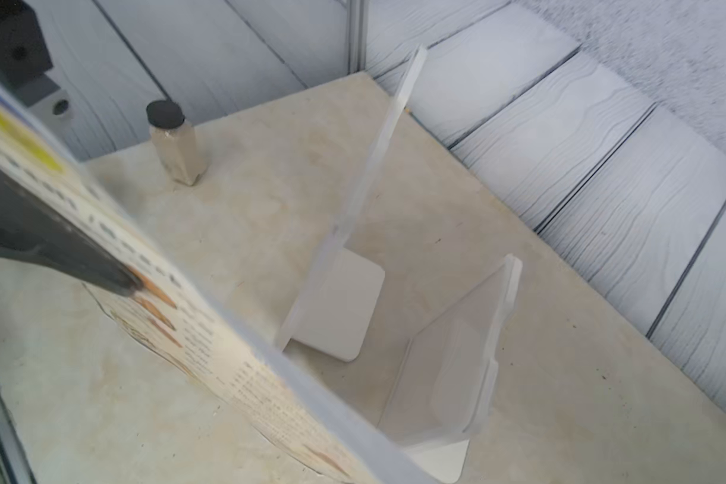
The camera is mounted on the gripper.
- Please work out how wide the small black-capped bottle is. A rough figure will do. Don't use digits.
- six centimetres
